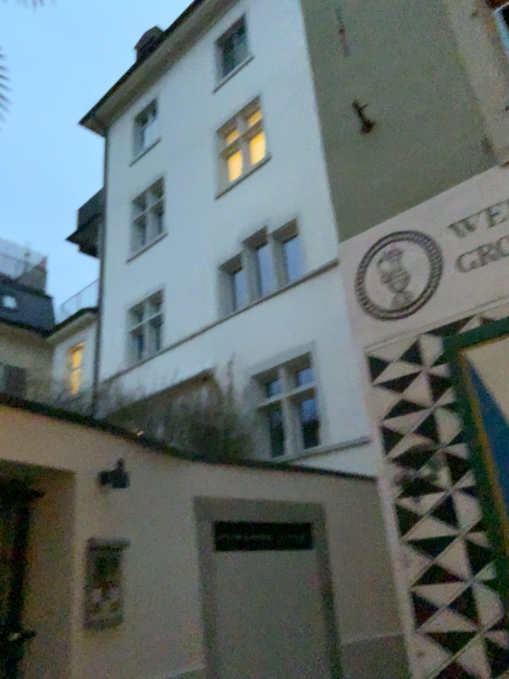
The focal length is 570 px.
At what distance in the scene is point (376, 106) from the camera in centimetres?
475

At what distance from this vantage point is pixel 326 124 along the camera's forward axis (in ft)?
16.2

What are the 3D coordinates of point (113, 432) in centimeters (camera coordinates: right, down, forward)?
(-113, 81, 460)

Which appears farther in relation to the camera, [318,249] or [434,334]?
[318,249]

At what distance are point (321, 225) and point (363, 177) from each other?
20.6 inches

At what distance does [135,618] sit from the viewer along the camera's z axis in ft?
14.0

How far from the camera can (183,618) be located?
190 inches

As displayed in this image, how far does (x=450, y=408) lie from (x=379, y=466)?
65 cm

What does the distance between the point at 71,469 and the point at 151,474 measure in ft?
3.06

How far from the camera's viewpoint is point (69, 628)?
12.7 feet

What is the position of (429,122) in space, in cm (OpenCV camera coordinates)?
(136, -163, 441)

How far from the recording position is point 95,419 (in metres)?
4.52

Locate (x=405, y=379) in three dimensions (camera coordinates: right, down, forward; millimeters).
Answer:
(1072, 330, 4008)

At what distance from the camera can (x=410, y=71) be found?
461cm

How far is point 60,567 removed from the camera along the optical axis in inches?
159

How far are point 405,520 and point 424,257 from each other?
184 centimetres

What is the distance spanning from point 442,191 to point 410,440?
1.83 m

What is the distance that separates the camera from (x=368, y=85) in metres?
4.81

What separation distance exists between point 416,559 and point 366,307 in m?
1.83
